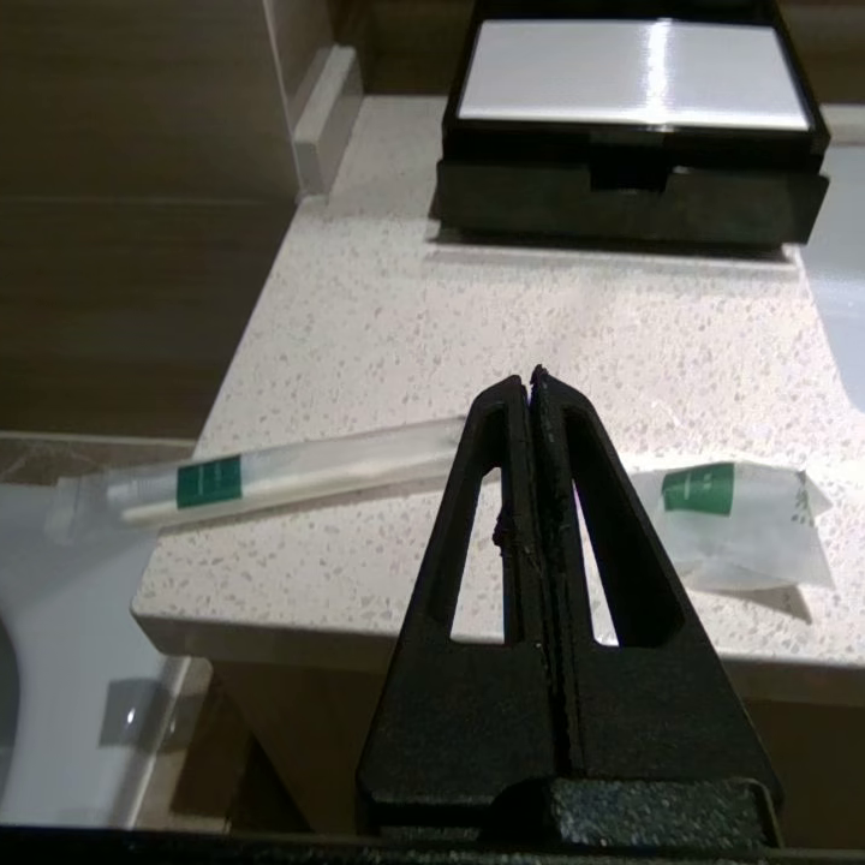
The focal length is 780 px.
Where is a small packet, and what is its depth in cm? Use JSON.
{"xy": [733, 512], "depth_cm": 30.0}
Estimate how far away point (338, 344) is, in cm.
41.6
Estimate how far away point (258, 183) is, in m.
0.507
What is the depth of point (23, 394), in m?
0.692
